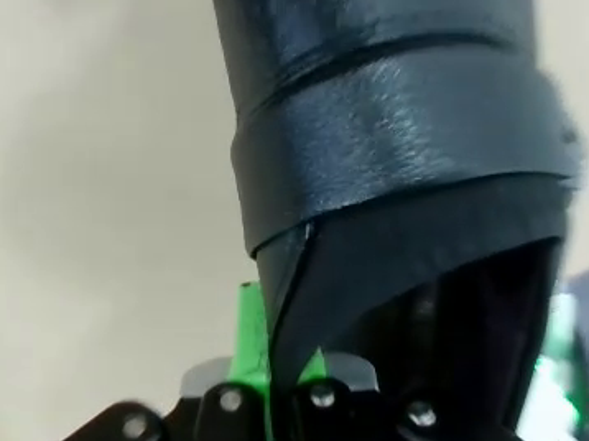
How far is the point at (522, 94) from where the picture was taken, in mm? 97 mm.
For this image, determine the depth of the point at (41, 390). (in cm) 31.1 cm.
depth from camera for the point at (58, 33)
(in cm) 23.6 cm.
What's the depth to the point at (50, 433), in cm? 32.5 cm.
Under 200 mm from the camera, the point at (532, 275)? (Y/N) Y.
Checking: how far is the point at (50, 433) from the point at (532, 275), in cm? 31.3 cm.
